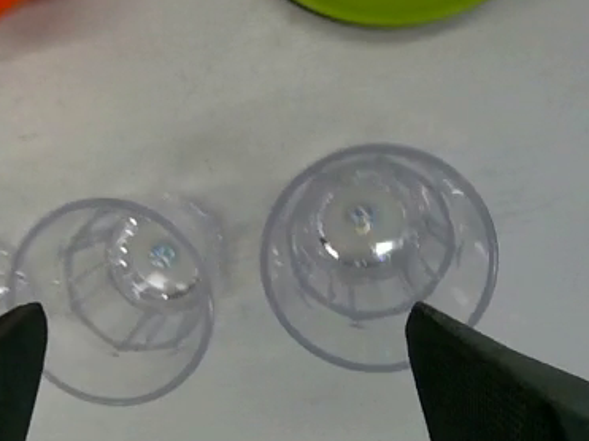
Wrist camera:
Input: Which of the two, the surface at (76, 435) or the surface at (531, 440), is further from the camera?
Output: The surface at (76, 435).
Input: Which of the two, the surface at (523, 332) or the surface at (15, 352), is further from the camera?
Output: The surface at (523, 332).
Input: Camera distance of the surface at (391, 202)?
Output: 31.3 cm.
